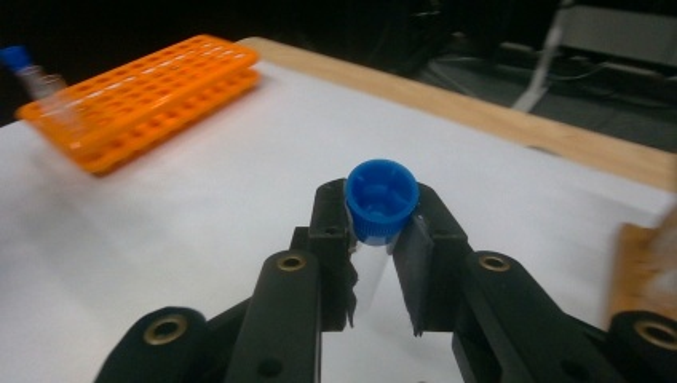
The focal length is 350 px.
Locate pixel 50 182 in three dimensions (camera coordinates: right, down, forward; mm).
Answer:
(-291, -8, 349)

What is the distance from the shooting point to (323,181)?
1.093 ft

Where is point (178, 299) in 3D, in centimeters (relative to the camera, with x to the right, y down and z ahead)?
(-11.6, 7.9, 25.0)

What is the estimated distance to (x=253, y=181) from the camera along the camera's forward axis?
0.338 metres

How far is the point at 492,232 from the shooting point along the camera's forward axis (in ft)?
0.915

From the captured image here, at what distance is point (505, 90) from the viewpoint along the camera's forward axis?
5.368 feet

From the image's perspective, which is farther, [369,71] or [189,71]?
[369,71]

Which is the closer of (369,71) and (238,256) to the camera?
(238,256)

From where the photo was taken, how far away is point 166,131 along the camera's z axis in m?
0.382

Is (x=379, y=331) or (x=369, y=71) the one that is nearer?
(x=379, y=331)

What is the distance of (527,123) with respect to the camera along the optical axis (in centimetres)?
41.6

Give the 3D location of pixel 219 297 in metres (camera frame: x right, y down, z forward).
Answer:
(-0.085, 0.077, 0.249)

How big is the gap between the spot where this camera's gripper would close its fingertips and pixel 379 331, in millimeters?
144

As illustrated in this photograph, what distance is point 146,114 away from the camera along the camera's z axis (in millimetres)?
355

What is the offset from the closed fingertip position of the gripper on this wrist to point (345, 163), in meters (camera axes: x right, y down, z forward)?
(-0.001, -0.034, 0.237)

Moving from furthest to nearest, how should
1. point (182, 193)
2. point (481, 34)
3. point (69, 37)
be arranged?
point (481, 34)
point (69, 37)
point (182, 193)

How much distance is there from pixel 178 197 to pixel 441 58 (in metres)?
1.882

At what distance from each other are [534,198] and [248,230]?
24.9 centimetres

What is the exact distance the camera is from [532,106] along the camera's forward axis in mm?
1501

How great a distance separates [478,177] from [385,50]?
4.481 feet

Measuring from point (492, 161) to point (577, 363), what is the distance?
1.053 ft

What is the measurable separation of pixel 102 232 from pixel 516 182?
0.371 metres

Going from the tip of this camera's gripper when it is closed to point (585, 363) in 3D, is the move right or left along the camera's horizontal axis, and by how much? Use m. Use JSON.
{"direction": "right", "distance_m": 0.025}

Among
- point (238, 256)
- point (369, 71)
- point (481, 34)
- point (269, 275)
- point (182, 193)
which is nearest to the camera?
point (269, 275)

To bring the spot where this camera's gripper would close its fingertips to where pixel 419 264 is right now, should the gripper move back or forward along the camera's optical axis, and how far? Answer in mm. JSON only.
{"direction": "back", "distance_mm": 34}

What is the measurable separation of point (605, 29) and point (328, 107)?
56.31 inches

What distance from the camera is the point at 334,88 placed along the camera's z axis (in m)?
0.460
